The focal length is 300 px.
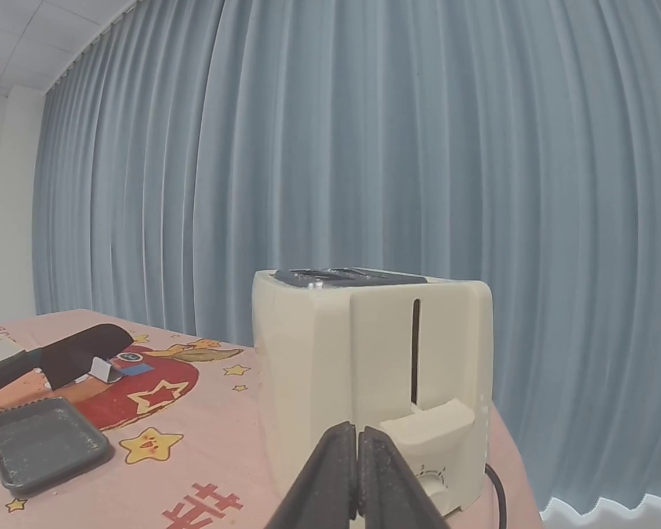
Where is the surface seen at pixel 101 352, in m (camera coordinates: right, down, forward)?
(-0.353, 0.130, 0.391)

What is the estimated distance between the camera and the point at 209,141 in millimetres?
1150

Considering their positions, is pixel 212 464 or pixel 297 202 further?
pixel 297 202

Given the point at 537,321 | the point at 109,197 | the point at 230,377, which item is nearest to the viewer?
the point at 230,377

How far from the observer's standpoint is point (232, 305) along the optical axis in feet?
3.72

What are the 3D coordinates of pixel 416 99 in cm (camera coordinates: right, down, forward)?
(26.3, -52.5, 85.9)

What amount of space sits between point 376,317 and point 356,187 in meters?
0.83

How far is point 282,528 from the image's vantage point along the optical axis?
4.8 centimetres

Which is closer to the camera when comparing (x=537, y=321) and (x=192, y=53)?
(x=537, y=321)

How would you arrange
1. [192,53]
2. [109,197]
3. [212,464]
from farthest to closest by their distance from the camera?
[109,197]
[192,53]
[212,464]

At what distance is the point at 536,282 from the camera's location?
2.515 ft

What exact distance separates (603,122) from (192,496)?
3.865ft

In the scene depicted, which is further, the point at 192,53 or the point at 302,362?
the point at 192,53

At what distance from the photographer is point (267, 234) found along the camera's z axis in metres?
1.09

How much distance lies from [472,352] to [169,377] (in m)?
0.41

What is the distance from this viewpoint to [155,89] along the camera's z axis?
53.62 inches

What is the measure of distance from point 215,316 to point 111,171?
1.24 metres

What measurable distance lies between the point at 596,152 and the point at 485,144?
13.60 inches

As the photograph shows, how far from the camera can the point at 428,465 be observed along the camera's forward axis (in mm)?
139

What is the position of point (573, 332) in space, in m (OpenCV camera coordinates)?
(0.715, 0.200, 0.710)

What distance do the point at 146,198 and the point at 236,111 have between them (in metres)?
0.71

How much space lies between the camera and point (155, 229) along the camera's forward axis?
1.37 meters

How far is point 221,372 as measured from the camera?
0.42 meters
